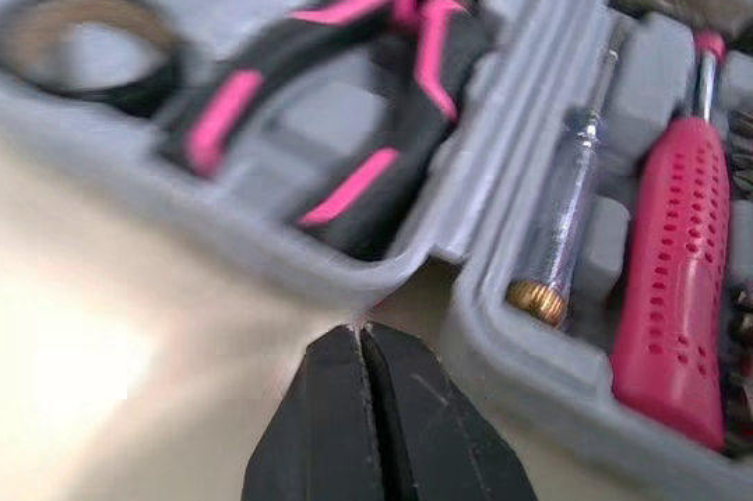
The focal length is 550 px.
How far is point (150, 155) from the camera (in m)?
0.111
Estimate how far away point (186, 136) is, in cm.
11.2
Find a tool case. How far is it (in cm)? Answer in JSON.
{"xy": [546, 14], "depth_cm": 16.5}
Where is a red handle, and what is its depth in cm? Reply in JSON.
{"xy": [664, 357], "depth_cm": 10.8}
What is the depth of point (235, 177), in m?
0.127
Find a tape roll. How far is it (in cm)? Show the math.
Pixel: (41, 21)
Edge pixels: (2, 18), (182, 65)
Size in the image = √((182 − 2)² + (65 − 18)²) = 186 px
True size ≈ 4.3 cm
Depth = focal length × true size ÷ size in the image = 550 × 4.3 ÷ 186 = 12.7 cm
